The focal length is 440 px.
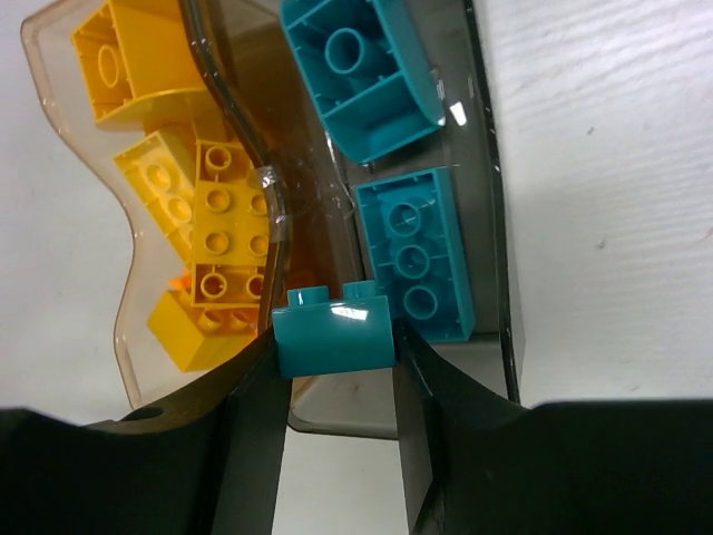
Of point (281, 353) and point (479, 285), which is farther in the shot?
point (479, 285)

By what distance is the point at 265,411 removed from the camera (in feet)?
0.334

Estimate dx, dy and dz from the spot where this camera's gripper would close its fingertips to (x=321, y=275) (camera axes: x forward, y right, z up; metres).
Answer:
(0.038, -0.011, 0.017)

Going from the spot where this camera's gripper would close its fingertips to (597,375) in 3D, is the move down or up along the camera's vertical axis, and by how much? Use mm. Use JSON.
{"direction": "down", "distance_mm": 22}

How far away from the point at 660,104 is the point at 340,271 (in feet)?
0.422

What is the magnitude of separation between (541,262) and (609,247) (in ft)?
0.078

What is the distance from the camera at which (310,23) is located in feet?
0.460

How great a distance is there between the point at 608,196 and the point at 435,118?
2.67 inches

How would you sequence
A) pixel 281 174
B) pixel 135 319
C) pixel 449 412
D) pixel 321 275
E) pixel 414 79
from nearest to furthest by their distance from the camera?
1. pixel 449 412
2. pixel 414 79
3. pixel 281 174
4. pixel 321 275
5. pixel 135 319

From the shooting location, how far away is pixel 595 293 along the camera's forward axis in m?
0.164

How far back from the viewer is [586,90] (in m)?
0.150

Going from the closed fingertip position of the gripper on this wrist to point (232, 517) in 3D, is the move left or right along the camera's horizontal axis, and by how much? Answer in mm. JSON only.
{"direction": "left", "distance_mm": 17}

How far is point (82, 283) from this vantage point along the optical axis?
0.286 meters

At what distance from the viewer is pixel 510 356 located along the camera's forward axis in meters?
0.182

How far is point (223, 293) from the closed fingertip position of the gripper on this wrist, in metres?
0.053

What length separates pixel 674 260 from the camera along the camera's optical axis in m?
0.151

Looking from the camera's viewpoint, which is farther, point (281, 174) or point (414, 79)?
point (281, 174)

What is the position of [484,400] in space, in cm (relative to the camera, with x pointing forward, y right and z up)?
(7.9, 2.3, -2.3)

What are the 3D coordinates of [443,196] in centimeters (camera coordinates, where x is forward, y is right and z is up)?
(15.6, 3.0, 2.6)

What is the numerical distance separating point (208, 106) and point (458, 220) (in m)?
0.105

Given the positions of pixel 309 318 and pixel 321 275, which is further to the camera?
pixel 321 275

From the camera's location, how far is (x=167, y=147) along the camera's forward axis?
0.594ft

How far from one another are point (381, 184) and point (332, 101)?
3.3cm

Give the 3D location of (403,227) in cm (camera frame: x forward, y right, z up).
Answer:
(16.6, 1.7, 1.6)

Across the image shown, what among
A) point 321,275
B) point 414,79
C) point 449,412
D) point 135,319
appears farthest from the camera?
point 135,319

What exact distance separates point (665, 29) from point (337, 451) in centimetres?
22.5

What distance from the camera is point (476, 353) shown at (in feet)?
0.614
